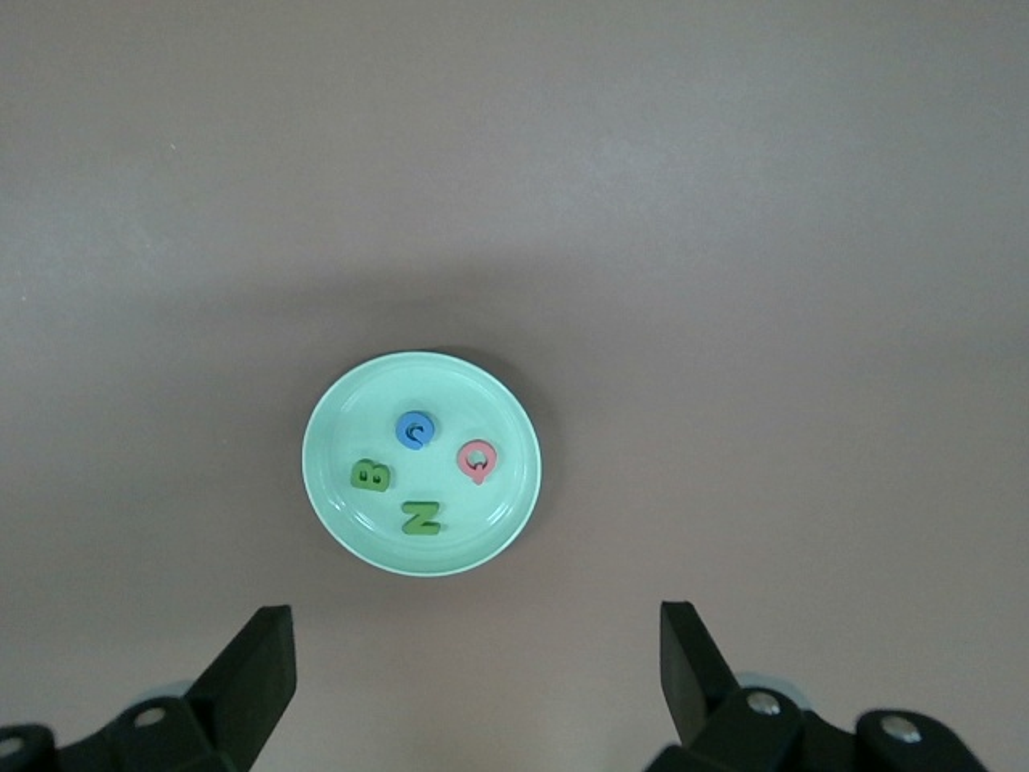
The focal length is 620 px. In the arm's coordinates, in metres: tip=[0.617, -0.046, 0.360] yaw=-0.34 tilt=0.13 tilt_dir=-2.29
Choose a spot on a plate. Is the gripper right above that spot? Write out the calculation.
Plate: pixel (423, 465)
Where the gripper would land: (520, 358)
Offset right in the image ≈ -0.085 m
Offset up in the image ≈ -0.094 m
Image right, in the arm's axes = (cos(yaw), sin(yaw)) = (cos(-0.34), sin(-0.34)) = (0.943, -0.333)
Image up, in the arm's axes = (-sin(yaw), cos(yaw)) = (0.333, 0.943)
Move = offset right × image right + offset up × image up = -0.085 × (0.943, -0.333) + (-0.094) × (0.333, 0.943) = (-0.111, -0.060) m
New position = tip + move = (0.617, -0.046) + (-0.111, -0.060) = (0.506, -0.106) m
Length of the move = √((-0.111)² + (-0.060)²) = 0.126 m
Lined up (within 0.02 m)? 0.126 ≥ 0.02, so no
